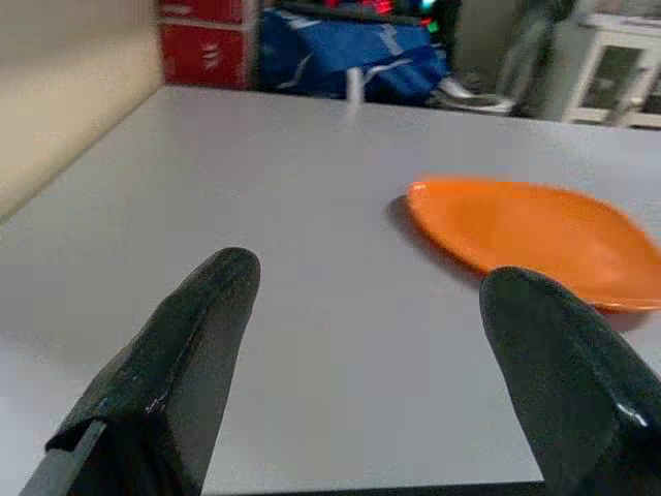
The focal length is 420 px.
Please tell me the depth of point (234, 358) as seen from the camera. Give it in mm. Looks like 90 millimeters.
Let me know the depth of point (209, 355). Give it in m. 0.070 meters or so.
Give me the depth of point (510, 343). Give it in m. 0.086 meters from the camera.
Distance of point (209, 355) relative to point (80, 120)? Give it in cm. I get 50.2 centimeters.
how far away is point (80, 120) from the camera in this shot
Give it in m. Estimated at 0.467 meters.
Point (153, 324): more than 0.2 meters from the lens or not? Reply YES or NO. NO
